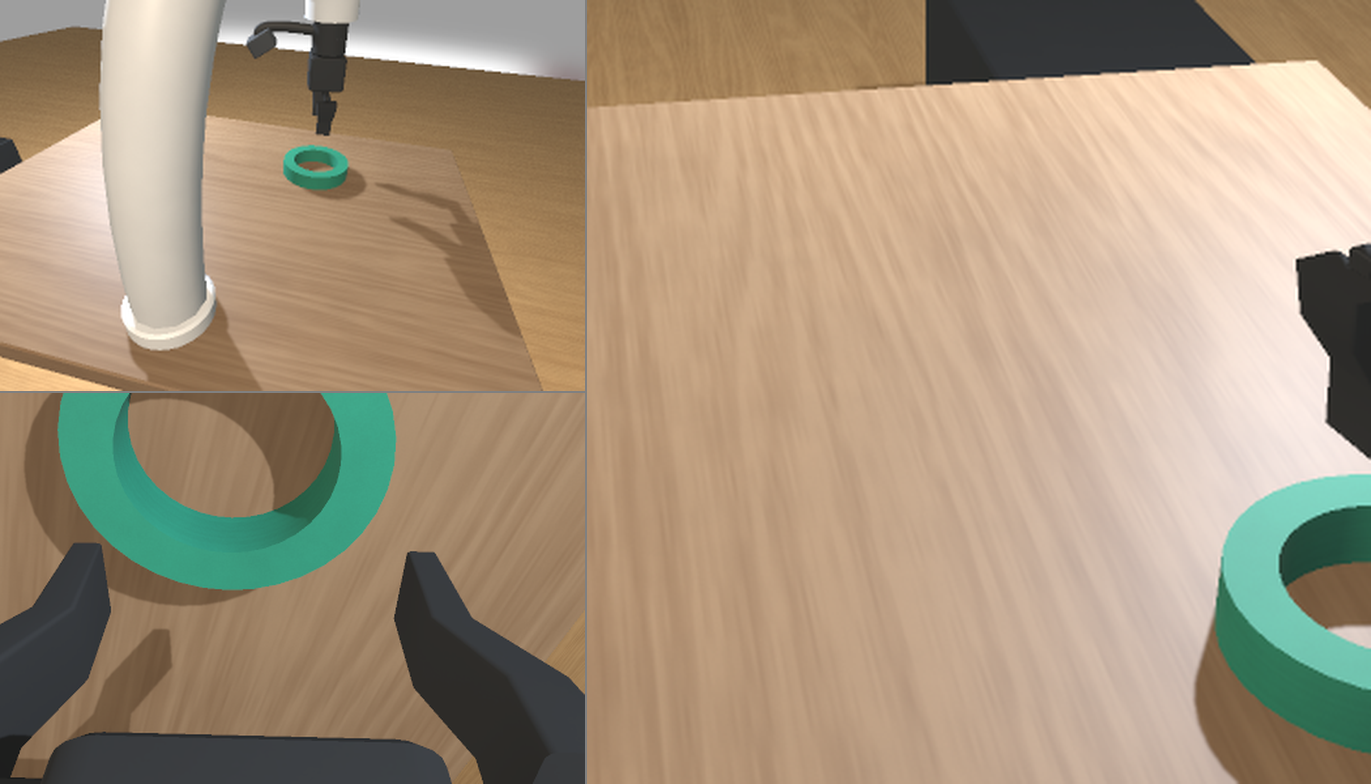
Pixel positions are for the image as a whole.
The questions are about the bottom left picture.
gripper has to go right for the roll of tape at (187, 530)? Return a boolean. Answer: false
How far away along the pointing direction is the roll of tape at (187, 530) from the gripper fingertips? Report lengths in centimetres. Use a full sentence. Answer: The forward distance from the fingertips along the gripper's pointing direction to the roll of tape at (187, 530) is 7.0 centimetres.
